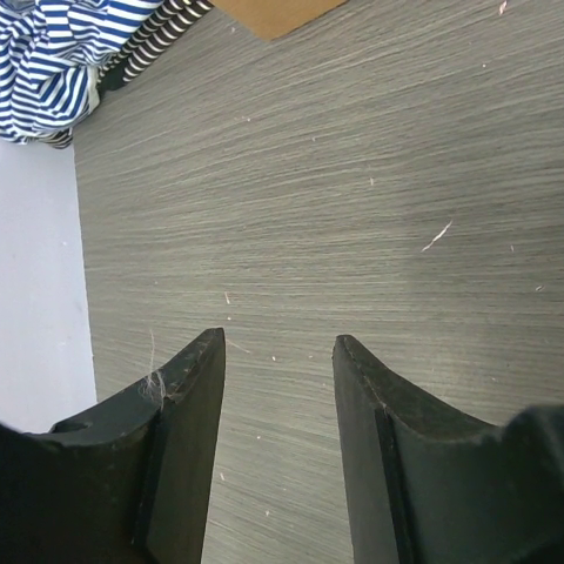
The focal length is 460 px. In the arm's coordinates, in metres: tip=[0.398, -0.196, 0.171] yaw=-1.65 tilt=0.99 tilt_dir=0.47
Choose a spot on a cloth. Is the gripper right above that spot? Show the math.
Cloth: at (58, 44)
Spot straight below the gripper: (442, 297)
Offset right in the image ≈ -0.294 m
Offset up in the image ≈ 0.191 m
Image right, in the arm's axes = (cos(yaw), sin(yaw)) = (cos(-1.65), sin(-1.65)) = (-0.079, -0.997)
Image up, in the arm's axes = (-sin(yaw), cos(yaw)) = (0.997, -0.079)
Move = offset right * image right + offset up * image up = -0.294 * (-0.079, -0.997) + 0.191 * (0.997, -0.079) = (0.214, 0.278) m
Goal = tip + move = (0.398, -0.196) + (0.214, 0.278) = (0.612, 0.082) m
Length of the move = sqrt(0.214^2 + 0.278^2) = 0.351 m
Lined up (within 0.02 m)? 0.351 >= 0.02, so no
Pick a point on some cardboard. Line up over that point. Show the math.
Cardboard: at (266, 26)
Spot straight below the gripper: (442, 297)
Offset right in the image ≈ -0.122 m
Offset up in the image ≈ 0.179 m
Image right, in the arm's axes = (cos(yaw), sin(yaw)) = (cos(-1.65), sin(-1.65)) = (-0.079, -0.997)
Image up, in the arm's axes = (-sin(yaw), cos(yaw)) = (0.997, -0.079)
Move = offset right * image right + offset up * image up = -0.122 * (-0.079, -0.997) + 0.179 * (0.997, -0.079) = (0.188, 0.107) m
Goal = tip + move = (0.398, -0.196) + (0.188, 0.107) = (0.586, -0.089) m
Length of the move = sqrt(0.188^2 + 0.107^2) = 0.216 m
Lined up before moving (within 0.02 m)? 0.216 >= 0.02, so no
